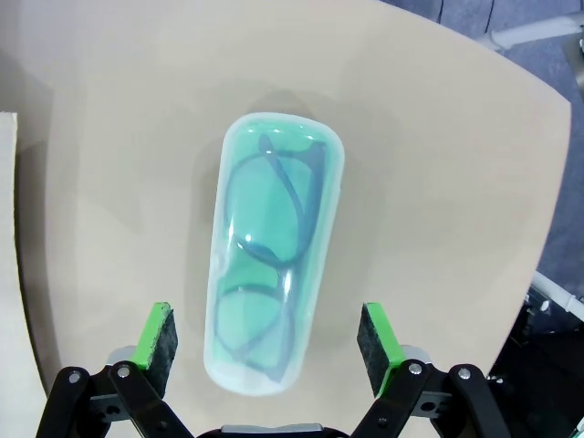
Query: Can you estimate how wide the mint green case actually is in millimeters? No need to be exact.
Result: About 66 mm.
